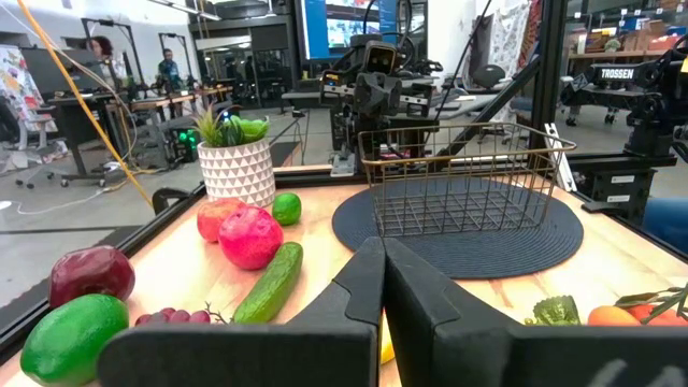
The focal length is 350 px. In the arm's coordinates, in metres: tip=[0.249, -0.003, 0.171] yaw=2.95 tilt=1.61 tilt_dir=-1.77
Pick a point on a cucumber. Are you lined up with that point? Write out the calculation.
Cucumber: pixel (259, 307)
Where the gripper would land if it went straight down: below the picture
Gap right in the picture ≈ -0.106 m
Gap up in the picture ≈ 0.187 m
Picture right, in the arm's axes = (cos(yaw), sin(yaw)) = (cos(2.95), sin(2.95)) = (-0.982, 0.190)
Picture up, in the arm's axes = (-sin(yaw), cos(yaw)) = (-0.190, -0.982)
Move = gap right × picture right + gap up × picture up = -0.106 × (-0.982, 0.190) + 0.187 × (-0.190, -0.982) = (0.069, -0.204) m
New position = tip + move = (0.249, -0.003) + (0.069, -0.204) = (0.318, -0.207) m
Length of the move = √(0.069² + (-0.204)²) = 0.215 m
Lined up (within 0.02 m)? 0.215 ≥ 0.02, so no
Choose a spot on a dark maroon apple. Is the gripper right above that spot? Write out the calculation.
Dark maroon apple: pixel (94, 270)
Where the gripper would land if it went straight down: below the picture
Gap right in the picture ≈ -0.287 m
Gap up in the picture ≈ 0.222 m
Picture right, in the arm's axes = (cos(yaw), sin(yaw)) = (cos(2.95), sin(2.95)) = (-0.982, 0.190)
Picture up, in the arm's axes = (-sin(yaw), cos(yaw)) = (-0.190, -0.982)
Move = gap right × picture right + gap up × picture up = -0.287 × (-0.982, 0.190) + 0.222 × (-0.190, -0.982) = (0.240, -0.273) m
New position = tip + move = (0.249, -0.003) + (0.240, -0.273) = (0.489, -0.276) m
Length of the move = √(0.240² + (-0.273)²) = 0.363 m
Lined up (within 0.02 m)? 0.363 ≥ 0.02, so no
